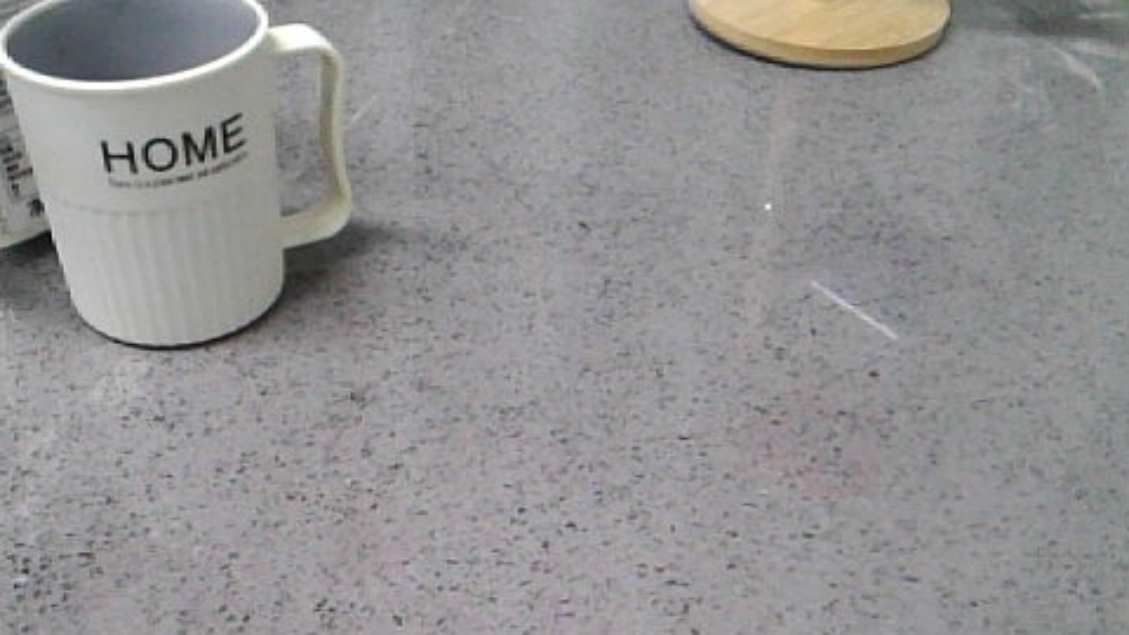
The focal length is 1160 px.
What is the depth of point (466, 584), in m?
0.315
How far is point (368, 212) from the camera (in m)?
0.459
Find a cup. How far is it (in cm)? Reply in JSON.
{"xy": [123, 156], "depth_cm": 34.2}
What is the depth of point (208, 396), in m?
0.376
